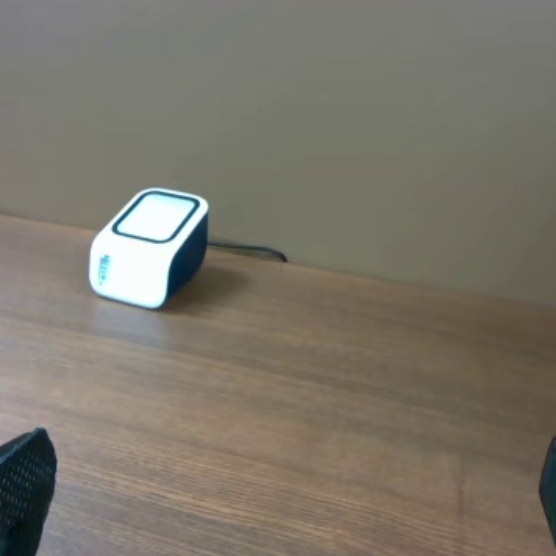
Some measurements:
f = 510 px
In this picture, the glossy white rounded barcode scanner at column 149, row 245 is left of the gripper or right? left
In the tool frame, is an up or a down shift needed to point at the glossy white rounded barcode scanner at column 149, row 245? down
